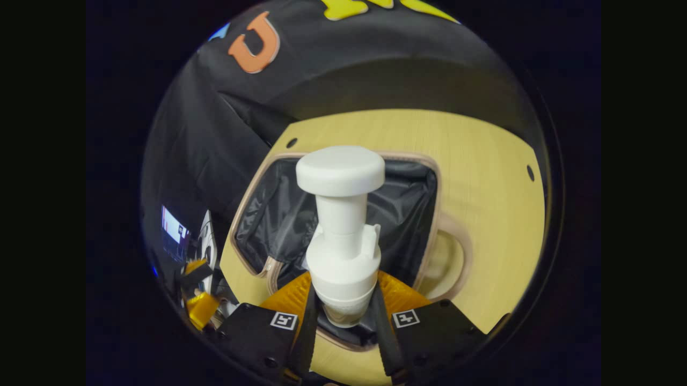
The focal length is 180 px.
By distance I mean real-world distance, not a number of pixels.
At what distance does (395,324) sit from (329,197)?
2.90 inches

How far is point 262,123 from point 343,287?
2.434 feet

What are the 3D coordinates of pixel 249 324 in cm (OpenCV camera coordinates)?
(-4.3, 6.3, 5.9)

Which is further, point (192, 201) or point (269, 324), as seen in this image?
point (192, 201)

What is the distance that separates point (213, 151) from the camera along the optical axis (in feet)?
2.183

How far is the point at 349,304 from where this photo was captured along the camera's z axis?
9.9 centimetres

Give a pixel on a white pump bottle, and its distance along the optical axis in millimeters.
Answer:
(342,236), 76 millimeters

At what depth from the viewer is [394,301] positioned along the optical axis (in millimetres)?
89

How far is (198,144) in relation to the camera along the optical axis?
58.9 centimetres

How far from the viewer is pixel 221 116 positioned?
0.498m

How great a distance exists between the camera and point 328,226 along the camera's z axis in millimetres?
75

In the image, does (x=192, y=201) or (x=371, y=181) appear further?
(x=192, y=201)

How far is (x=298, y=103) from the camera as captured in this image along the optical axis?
0.532m

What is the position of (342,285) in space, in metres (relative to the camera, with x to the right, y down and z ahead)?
(0.002, 0.044, 0.083)

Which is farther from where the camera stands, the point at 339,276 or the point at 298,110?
the point at 298,110

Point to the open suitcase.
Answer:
(408, 214)

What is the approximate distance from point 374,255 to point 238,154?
0.876 meters

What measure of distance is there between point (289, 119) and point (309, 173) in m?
0.687

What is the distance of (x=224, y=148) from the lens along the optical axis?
66.2 centimetres
